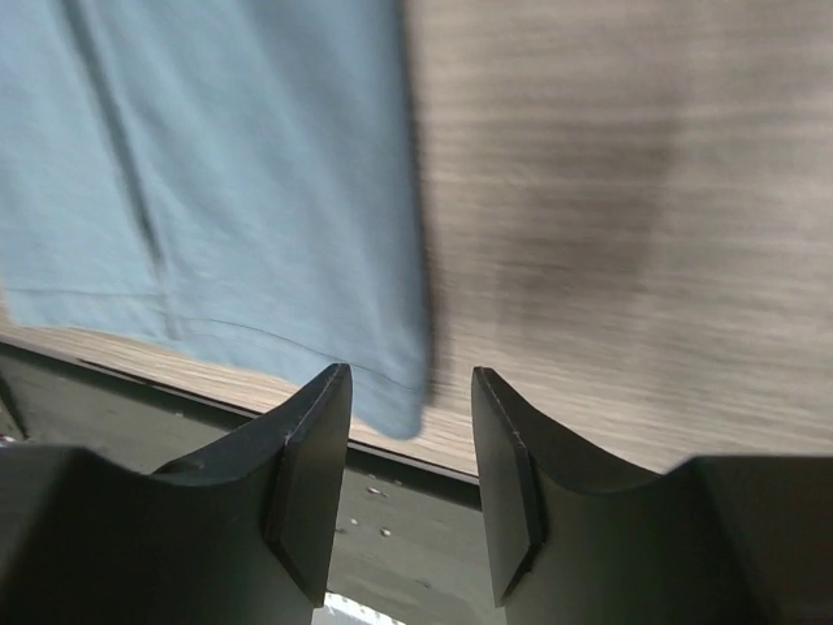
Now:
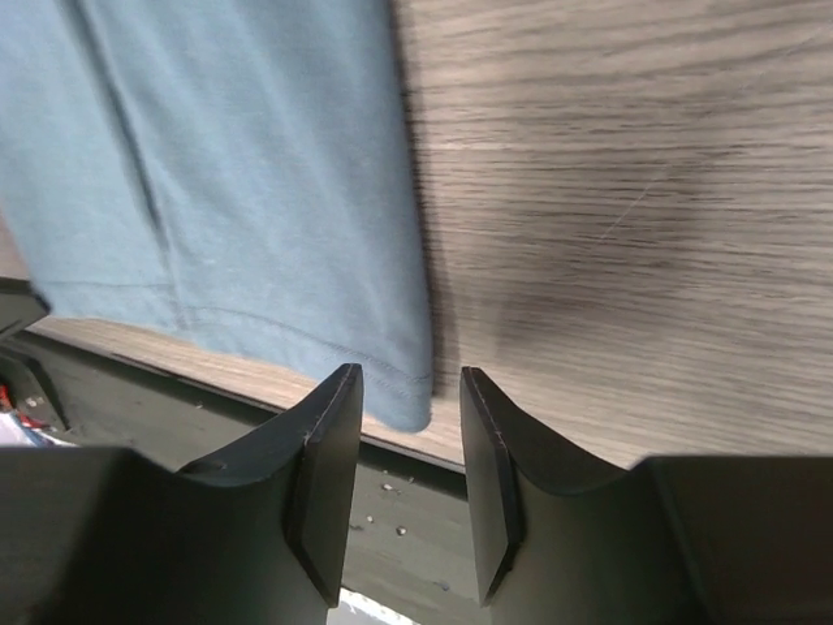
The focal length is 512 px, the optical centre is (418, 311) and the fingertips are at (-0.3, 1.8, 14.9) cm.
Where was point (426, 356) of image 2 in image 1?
[422, 367]
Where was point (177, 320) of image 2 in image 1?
[165, 331]
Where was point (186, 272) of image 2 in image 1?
[180, 285]
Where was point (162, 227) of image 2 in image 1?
[155, 239]
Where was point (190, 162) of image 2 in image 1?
[191, 179]
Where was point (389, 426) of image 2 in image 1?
[383, 434]
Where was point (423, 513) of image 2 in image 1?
[408, 515]
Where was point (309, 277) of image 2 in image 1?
[308, 293]
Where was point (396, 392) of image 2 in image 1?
[392, 402]
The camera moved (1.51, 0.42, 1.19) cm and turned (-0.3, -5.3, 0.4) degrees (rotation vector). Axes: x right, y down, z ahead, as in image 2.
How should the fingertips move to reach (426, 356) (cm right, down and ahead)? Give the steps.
Match in image 1: (422, 367)
Lens distortion: small
Without the rotation = (422, 367) rotated by (0.3, 5.3, -0.4) degrees = (470, 364)
Disparity in x = 470 - 426 = 44 px
Pixels from centre = 470 - 418 = 52 px
Depth = (focal length * move right - pixels from centre * move ahead) / disparity = (512 * 1.51 - 52 * 1.19) / 44 = (773.12 - 61.88) / 44 = 711.24 / 44 = 16.2 cm
Right of the camera = (x - centre x) * depth / focal length = (426 - 418) * 16.2 / 512 = 0.3 cm
Down from the camera = (y - centre y) * depth / focal length = (356 - 311) * 16.2 / 512 = 1.4 cm
From the fingertips = (right, down, depth) - fingertips = (0.3, 1.4, 16.2) - (-0.3, 1.8, 14.9) = (0.6, -0.4, 1.3) cm
Between the fingers? maybe
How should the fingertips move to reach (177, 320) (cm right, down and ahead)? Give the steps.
Match in image 1: (165, 331)
Lens distortion: small
Without the rotation = (165, 331) rotated by (0.3, 5.3, -0.4) degrees = (222, 329)
Disparity in x = 222 - 177 = 45 px
Pixels from centre = 222 - 418 = -196 px
Depth = (focal length * move right - pixels from centre * move ahead) / disparity = (512 * 1.51 - (-196) * 1.19) / 45 = (773.12 - (-233.24)) / 45 = 1006.36 / 45 = 22.4 cm
Right of the camera = (x - centre x) * depth / focal length = (177 - 418) * 22.4 / 512 = -10.5 cm
Down from the camera = (y - centre y) * depth / focal length = (320 - 311) * 22.4 / 512 = 0.4 cm
From the fingertips = (right, down, depth) - fingertips = (-10.5, 0.4, 22.4) - (-0.3, 1.8, 14.9) = (-10.2, -1.4, 7.5) cm
Between the fingers? no
